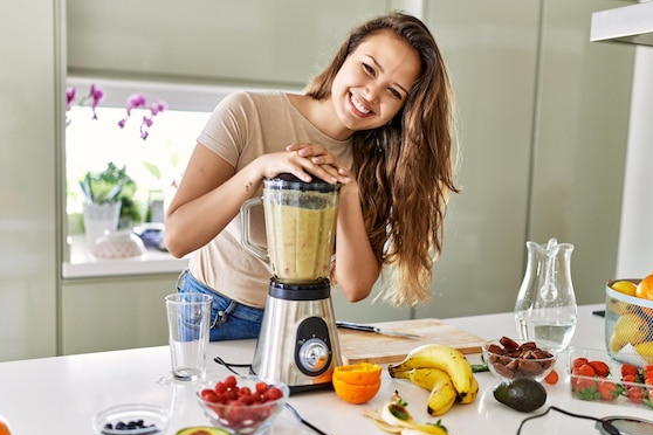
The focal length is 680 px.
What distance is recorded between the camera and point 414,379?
3.60 feet

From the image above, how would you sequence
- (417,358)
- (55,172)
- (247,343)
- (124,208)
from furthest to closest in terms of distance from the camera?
(124,208) → (55,172) → (247,343) → (417,358)

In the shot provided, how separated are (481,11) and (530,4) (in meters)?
0.24

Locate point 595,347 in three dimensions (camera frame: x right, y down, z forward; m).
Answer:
(0.56, 0.27, 1.41)

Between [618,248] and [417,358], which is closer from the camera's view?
[417,358]

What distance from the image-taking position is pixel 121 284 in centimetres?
228

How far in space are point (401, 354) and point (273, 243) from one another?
1.09ft

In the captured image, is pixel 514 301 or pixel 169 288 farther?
pixel 514 301

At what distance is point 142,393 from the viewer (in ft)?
3.44

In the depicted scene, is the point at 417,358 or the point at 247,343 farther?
the point at 247,343

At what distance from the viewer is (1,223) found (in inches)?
83.0

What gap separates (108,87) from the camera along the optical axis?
2.54 meters

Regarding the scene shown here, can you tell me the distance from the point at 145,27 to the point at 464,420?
6.05 feet

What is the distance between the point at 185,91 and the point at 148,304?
85 centimetres

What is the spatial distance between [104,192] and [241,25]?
0.78 metres

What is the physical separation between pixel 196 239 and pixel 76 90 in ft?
4.75

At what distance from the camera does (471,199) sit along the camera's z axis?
106 inches

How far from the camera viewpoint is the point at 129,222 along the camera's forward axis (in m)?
2.60

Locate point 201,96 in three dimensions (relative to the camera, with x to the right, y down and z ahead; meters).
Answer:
(-0.49, -0.48, 2.70)

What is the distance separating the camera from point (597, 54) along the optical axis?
9.37 feet

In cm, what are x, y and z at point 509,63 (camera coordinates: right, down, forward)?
(72, -61, 269)

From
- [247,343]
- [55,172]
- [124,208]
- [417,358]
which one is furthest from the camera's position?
[124,208]

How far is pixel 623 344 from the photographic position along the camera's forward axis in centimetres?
125
